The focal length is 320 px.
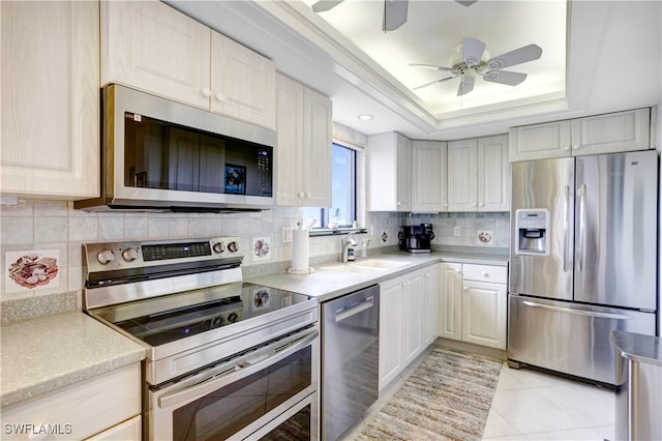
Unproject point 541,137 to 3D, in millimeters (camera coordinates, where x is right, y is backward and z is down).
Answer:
(1845, -2811, -730)

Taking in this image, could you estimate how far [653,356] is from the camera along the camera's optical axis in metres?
1.43

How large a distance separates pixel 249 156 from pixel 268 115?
278 millimetres

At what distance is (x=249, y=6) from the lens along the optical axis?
132 centimetres

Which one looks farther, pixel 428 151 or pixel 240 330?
pixel 428 151

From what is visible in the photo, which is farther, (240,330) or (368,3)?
(368,3)

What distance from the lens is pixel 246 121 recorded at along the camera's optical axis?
1609 mm

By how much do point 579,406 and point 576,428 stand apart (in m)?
0.32

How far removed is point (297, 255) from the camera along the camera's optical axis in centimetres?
220

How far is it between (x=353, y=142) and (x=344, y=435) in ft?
7.88

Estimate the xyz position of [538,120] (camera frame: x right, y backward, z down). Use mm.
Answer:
(1776, -2746, -855)

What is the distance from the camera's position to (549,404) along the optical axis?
2291mm

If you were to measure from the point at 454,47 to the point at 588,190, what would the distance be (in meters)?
1.55

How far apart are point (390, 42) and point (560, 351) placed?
2.76 metres

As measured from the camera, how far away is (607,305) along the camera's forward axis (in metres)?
2.47

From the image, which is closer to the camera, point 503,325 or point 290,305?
point 290,305

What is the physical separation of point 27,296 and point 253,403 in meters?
0.95

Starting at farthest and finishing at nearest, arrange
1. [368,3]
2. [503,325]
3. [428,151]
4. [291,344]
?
1. [428,151]
2. [503,325]
3. [368,3]
4. [291,344]

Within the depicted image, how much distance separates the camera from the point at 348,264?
274 cm

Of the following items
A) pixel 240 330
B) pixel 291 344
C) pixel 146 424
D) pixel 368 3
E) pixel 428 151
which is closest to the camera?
pixel 146 424

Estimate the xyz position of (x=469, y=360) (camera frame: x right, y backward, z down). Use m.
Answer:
(1.28, -2.97, 1.30)

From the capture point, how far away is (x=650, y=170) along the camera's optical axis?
7.64 ft

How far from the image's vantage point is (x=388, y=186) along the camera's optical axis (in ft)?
10.6
